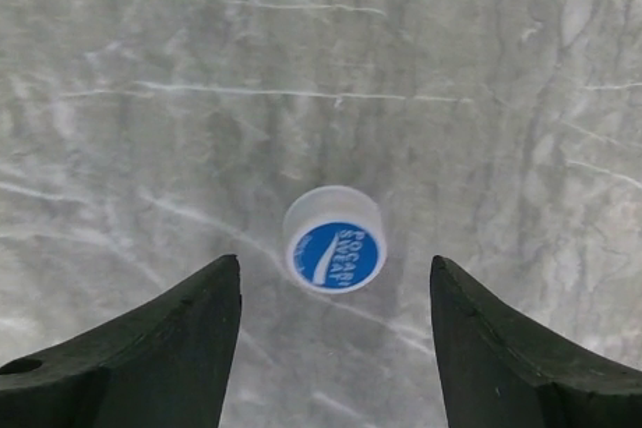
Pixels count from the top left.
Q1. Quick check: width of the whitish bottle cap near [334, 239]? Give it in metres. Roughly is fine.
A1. 0.03 m

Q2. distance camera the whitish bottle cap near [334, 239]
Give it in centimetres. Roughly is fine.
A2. 16 cm

